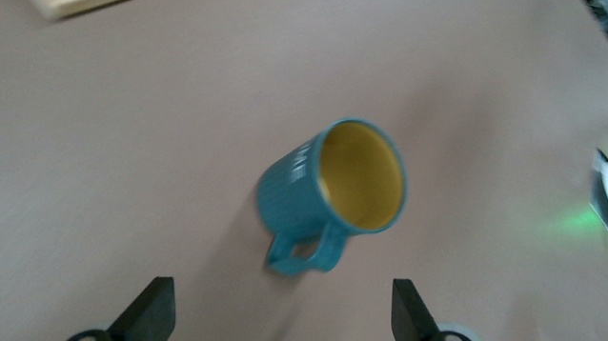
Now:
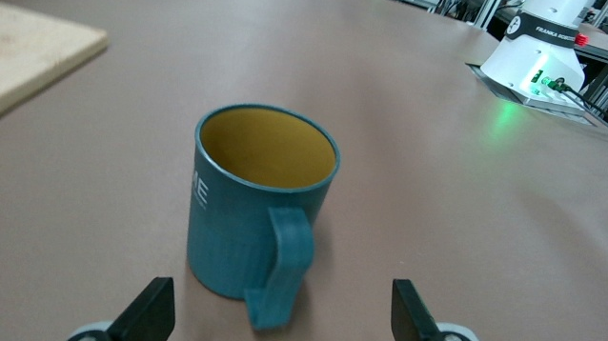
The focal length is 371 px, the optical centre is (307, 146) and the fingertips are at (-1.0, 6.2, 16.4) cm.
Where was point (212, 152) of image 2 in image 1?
[326, 140]
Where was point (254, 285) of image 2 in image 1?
[286, 237]
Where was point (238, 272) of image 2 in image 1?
[281, 225]
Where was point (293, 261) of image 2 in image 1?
[317, 261]
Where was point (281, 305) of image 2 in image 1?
[295, 268]
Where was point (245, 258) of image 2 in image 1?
[292, 224]
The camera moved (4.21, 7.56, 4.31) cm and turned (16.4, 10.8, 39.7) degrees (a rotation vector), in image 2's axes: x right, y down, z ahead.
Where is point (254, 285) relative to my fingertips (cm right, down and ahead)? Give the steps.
Same point in image 1: (286, 237)
Lens distortion: small
Corrected for the turn = (286, 237) rotated by (-16.4, -10.8, -39.7) degrees = (324, 371)
Parallax in y = 371 - 285 = 86 px
Pixels from centre = 371 - 146 = 225 px
Depth = (focal length × move down - pixels from centre × move ahead) / parallax = (371 × 7.56 - 225 × 4.31) / 86 = (2804.76 - 969.75) / 86 = 1835.01 / 86 = 21.3 cm
Right of the camera = (x - centre x) × depth / focal length = (254 - 307) × 21.3 / 371 = -3.0 cm
Down from the camera = (y - centre y) × depth / focal length = (285 - 146) × 21.3 / 371 = 8.0 cm
From the fingertips = (right, down, depth) - fingertips = (-3.0, 8.0, 21.3) - (-1.0, 6.2, 16.4) = (-2.0, 1.8, 4.9) cm
Between the fingers? no
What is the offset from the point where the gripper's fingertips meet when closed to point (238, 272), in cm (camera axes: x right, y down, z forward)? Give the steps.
Same point in image 1: (281, 225)
Lens distortion: small
Corrected for the turn = (281, 225) rotated by (-16.4, -10.8, -39.7) degrees = (311, 364)
Parallax in y = 364 - 272 = 92 px
Pixels from centre = 364 - 146 = 218 px
Depth = (focal length × move down - pixels from centre × move ahead) / parallax = (371 × 7.56 - 218 × 4.31) / 92 = (2804.76 - 939.58) / 92 = 1865.18 / 92 = 20.3 cm
Right of the camera = (x - centre x) × depth / focal length = (238 - 307) × 20.3 / 371 = -3.8 cm
Down from the camera = (y - centre y) × depth / focal length = (272 - 146) × 20.3 / 371 = 6.9 cm
From the fingertips = (right, down, depth) - fingertips = (-3.8, 6.9, 20.3) - (-1.0, 6.2, 16.4) = (-2.8, 0.7, 3.9) cm
Between the fingers? no
